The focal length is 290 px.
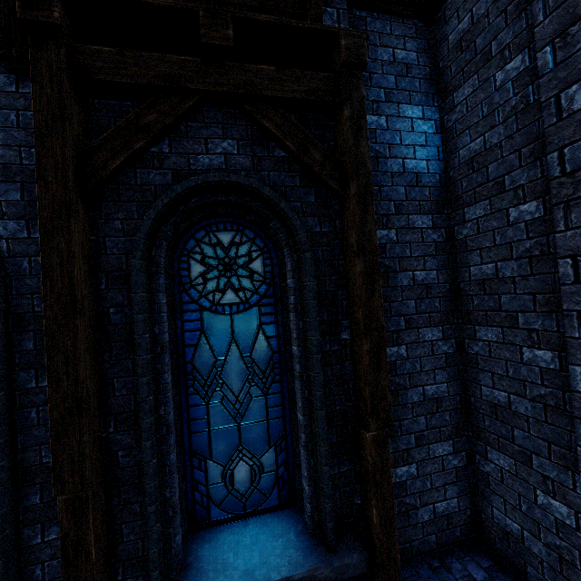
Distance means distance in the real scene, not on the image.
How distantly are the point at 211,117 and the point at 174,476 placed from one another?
3.90 metres

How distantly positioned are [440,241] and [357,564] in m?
3.88

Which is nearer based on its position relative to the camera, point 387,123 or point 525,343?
point 525,343

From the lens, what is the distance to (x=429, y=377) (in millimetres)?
3805

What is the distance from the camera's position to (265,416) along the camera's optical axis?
3674mm

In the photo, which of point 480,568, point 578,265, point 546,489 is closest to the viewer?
point 578,265

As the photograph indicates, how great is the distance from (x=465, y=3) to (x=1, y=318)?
20.0 feet

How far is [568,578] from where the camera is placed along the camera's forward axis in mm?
2840

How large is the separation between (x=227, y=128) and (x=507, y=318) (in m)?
3.83

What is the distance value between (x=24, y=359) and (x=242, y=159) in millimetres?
2996

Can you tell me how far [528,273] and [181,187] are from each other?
3667mm

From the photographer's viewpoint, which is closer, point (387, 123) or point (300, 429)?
point (300, 429)

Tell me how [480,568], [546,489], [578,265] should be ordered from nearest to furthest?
[578,265] < [546,489] < [480,568]

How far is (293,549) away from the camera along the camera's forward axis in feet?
10.4

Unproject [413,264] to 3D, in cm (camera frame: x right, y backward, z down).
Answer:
(162, -382, -34)

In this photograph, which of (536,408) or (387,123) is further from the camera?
(387,123)

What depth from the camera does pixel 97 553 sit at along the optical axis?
2527mm

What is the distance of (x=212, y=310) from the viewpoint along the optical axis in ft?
11.8

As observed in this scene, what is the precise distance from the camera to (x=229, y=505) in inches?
139

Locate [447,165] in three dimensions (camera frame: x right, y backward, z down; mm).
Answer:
(2129, -3949, -1697)

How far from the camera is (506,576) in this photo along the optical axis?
3338 mm

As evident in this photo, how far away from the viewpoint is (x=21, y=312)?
2777 mm

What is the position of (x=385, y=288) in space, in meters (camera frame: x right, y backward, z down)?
(1.21, -3.71, -0.03)
